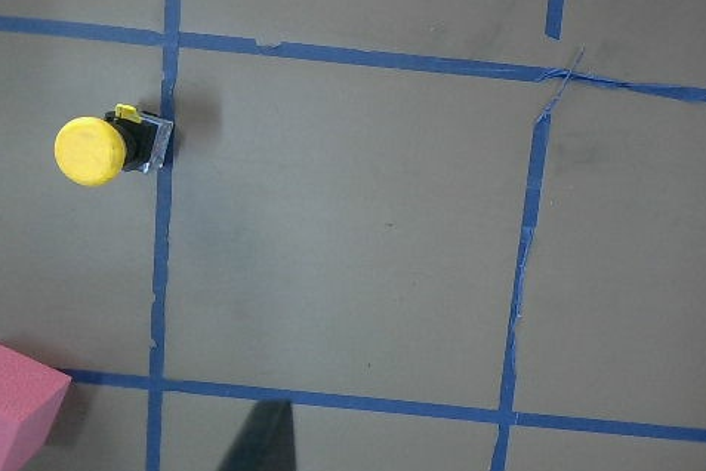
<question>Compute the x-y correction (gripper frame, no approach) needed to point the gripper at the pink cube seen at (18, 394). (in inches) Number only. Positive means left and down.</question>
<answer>+11.3, +4.6</answer>
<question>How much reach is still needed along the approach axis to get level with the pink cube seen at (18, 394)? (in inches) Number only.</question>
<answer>10.3</answer>
